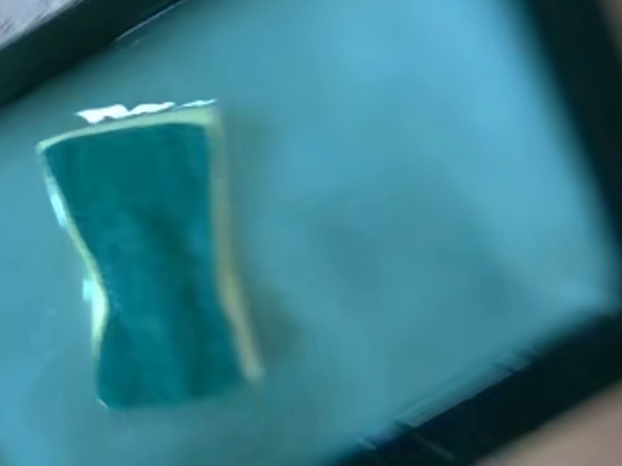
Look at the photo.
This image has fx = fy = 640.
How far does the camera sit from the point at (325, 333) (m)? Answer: 0.231 m
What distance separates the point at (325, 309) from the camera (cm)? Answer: 23.0 cm
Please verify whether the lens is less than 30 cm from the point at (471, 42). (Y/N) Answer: Y
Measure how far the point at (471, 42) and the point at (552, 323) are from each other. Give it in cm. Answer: 10.6 cm
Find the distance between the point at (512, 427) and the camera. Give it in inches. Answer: 8.8 in
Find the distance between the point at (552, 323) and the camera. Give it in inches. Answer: 9.7 in
